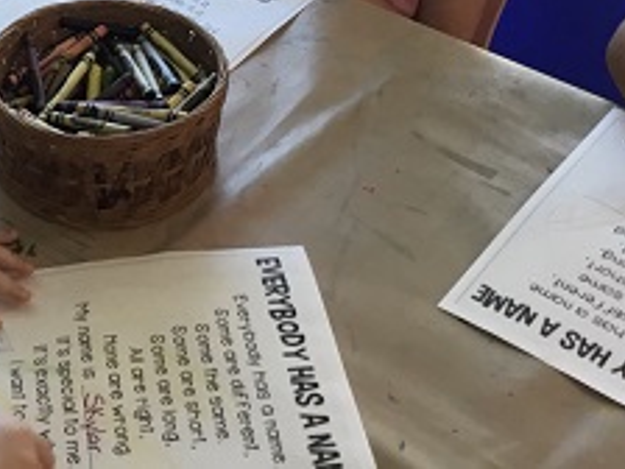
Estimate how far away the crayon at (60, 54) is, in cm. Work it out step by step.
Edge pixels: (40, 67), (77, 35)
Physical size: about 3.5 cm
Apparent size = sqrt((77 - 40)^2 + (67 - 35)^2) = 49 px
Focal length: about 1290 px
Depth = focal length * physical size / apparent size = 1290 * 3.5 / 49 = 92.1 cm
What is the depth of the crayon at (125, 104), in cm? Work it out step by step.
Edge pixels: (57, 105), (166, 105)
Physical size: about 7.2 cm
Apparent size = 166 - 57 = 109 px
Depth = focal length * physical size / apparent size = 1290 * 7.2 / 109 = 85.2 cm
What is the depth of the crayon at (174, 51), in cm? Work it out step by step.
Edge pixels: (142, 23), (199, 79)
Physical size: about 5.6 cm
Apparent size = sqrt((199 - 142)^2 + (79 - 23)^2) = 80 px
Depth = focal length * physical size / apparent size = 1290 * 5.6 / 80 = 90.3 cm
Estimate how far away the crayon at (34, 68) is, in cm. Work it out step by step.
Edge pixels: (28, 32), (39, 113)
Physical size: about 5.5 cm
Apparent size = sqrt((39 - 28)^2 + (113 - 32)^2) = 82 px
Depth = focal length * physical size / apparent size = 1290 * 5.5 / 82 = 86.5 cm
